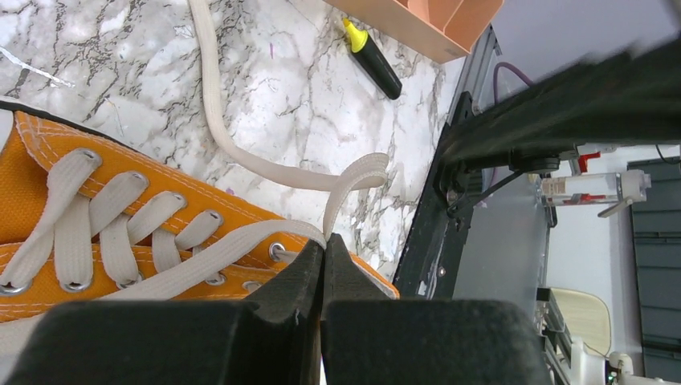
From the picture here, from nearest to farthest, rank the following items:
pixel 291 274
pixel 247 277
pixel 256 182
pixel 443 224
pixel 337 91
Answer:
pixel 291 274, pixel 247 277, pixel 256 182, pixel 337 91, pixel 443 224

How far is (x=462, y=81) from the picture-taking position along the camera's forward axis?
1.777 feet

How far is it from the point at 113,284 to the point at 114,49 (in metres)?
0.123

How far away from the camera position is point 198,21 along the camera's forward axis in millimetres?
215

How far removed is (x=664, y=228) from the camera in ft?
6.716

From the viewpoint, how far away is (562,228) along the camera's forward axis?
2.393 metres

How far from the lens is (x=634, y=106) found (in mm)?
115

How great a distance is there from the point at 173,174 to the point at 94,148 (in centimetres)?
3.0

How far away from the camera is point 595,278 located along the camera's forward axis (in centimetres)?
210.9

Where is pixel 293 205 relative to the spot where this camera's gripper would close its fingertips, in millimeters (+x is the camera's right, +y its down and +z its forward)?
(-31, -12, 112)

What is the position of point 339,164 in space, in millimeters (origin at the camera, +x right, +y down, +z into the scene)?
(-4, -28, 305)

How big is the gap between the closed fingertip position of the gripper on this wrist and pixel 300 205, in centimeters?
12.1

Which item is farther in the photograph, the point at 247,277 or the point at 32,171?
the point at 247,277

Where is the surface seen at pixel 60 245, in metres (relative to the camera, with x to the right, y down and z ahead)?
(-0.097, 0.017, 0.118)

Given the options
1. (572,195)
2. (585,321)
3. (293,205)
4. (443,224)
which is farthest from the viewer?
(585,321)

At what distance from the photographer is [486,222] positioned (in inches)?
22.03

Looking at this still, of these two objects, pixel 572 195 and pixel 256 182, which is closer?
pixel 256 182

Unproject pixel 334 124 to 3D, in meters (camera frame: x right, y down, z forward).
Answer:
(-0.008, -0.063, 0.304)

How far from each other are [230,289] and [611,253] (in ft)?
8.657

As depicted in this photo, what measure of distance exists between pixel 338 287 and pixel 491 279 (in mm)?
541

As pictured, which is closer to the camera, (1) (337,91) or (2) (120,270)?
(2) (120,270)

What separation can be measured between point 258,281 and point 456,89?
461mm

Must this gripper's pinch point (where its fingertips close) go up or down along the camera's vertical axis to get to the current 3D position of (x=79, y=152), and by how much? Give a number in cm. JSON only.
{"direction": "up", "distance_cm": 3.5}

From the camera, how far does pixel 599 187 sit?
753 millimetres

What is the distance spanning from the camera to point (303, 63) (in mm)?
281

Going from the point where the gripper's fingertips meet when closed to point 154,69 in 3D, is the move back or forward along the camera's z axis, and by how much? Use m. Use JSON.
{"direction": "forward", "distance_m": 0.043}

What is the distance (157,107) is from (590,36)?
0.719m
